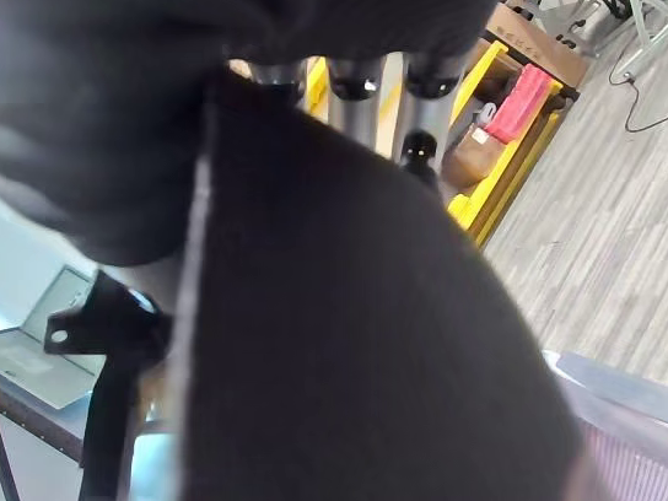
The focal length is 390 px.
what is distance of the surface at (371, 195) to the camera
7.4 centimetres.
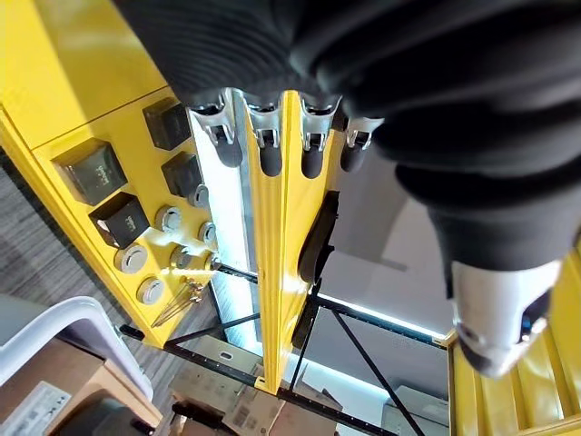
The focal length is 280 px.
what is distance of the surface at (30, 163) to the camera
50.7 centimetres.
